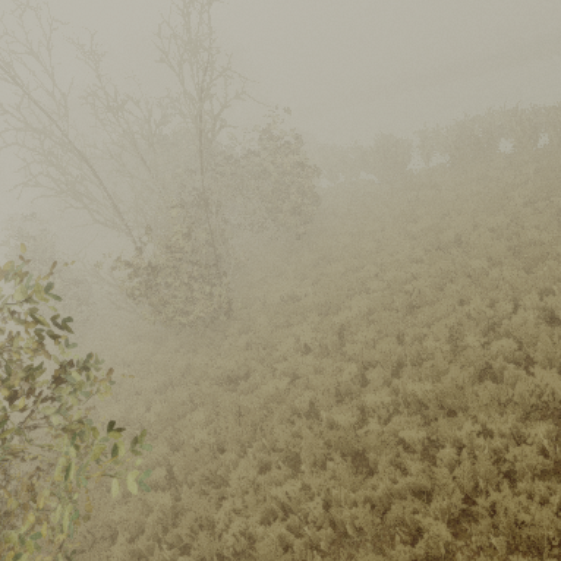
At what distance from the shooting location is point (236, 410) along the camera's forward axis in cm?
1120

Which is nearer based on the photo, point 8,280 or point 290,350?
point 8,280

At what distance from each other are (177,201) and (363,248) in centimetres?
650

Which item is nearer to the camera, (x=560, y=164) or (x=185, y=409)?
(x=185, y=409)

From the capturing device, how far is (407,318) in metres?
11.8

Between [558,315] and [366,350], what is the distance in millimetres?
3988

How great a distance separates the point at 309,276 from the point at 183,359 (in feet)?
16.1

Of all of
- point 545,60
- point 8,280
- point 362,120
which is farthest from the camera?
point 362,120

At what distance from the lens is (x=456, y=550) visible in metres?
6.77

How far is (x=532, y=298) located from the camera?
406 inches

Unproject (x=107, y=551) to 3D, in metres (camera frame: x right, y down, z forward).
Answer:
(-2.92, 4.52, 8.30)

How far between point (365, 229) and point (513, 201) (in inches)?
192

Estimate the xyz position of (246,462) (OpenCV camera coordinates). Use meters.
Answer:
(-0.64, 3.33, 9.07)

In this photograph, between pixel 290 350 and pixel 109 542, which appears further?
pixel 290 350

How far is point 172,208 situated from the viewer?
12711 millimetres

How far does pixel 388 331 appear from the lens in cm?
1128

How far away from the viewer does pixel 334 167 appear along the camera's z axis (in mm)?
25916

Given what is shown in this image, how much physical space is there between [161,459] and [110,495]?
3.75 feet

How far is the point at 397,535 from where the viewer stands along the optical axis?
6.84 m

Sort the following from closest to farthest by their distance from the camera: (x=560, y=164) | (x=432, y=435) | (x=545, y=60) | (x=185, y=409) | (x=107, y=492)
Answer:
(x=432, y=435) < (x=107, y=492) < (x=185, y=409) < (x=560, y=164) < (x=545, y=60)

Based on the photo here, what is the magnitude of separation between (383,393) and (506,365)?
7.70 feet
